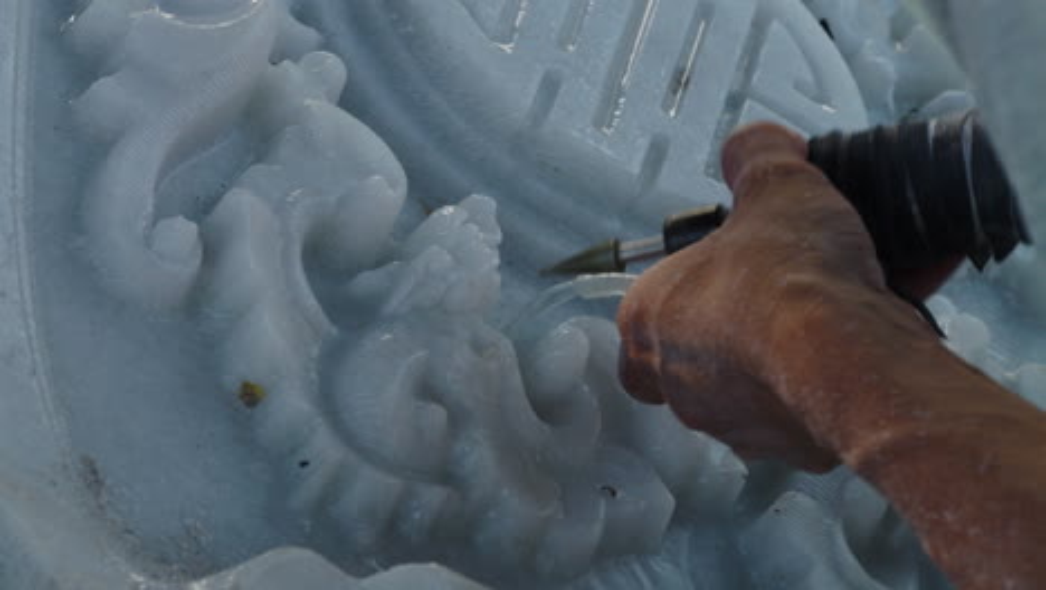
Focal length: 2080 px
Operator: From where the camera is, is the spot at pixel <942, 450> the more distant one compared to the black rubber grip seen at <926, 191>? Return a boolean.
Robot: False
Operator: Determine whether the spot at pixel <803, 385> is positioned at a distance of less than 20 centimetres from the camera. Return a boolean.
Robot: False
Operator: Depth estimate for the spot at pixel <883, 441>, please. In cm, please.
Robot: Approx. 54.3 centimetres.
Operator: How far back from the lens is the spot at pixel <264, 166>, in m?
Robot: Approx. 0.705 metres.
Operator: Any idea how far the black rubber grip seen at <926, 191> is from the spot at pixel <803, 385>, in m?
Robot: Approx. 0.114 metres.
